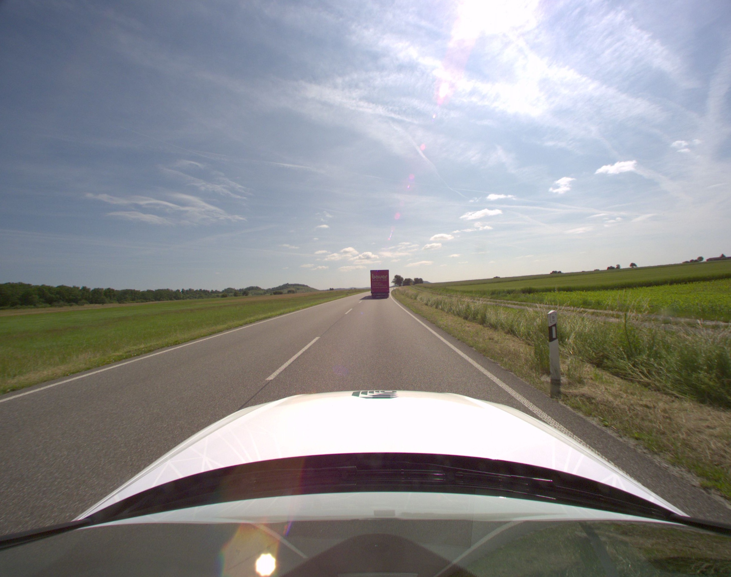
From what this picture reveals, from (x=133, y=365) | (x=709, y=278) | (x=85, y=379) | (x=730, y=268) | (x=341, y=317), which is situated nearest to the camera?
(x=85, y=379)

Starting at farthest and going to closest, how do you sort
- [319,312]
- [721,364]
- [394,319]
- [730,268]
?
1. [730,268]
2. [319,312]
3. [394,319]
4. [721,364]

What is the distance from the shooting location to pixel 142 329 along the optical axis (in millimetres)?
21866

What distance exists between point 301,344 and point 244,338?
2.59 meters

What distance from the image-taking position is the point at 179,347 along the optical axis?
7539 millimetres

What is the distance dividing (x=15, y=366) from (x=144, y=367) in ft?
27.3

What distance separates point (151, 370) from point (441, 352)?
6124mm

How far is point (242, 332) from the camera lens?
10029 mm

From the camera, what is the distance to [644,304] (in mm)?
14270

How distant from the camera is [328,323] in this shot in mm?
11953

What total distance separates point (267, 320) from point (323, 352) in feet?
29.3

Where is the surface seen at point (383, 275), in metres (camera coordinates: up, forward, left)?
(1.47, 36.97, -1.72)

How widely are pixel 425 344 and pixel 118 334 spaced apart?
75.8 ft

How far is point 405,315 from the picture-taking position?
15.1 m

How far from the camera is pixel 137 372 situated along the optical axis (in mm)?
5379

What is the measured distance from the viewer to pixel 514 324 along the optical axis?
28.8ft

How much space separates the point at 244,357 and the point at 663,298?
2315 cm

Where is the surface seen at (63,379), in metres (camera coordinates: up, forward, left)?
(-1.68, 5.06, 5.68)

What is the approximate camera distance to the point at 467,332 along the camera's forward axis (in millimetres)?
8916

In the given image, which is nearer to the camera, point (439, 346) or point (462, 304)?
point (439, 346)

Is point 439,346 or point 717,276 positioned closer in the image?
point 439,346

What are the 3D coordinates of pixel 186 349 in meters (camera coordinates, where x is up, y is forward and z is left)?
(-1.65, 7.26, 4.89)

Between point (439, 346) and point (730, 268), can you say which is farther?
point (730, 268)
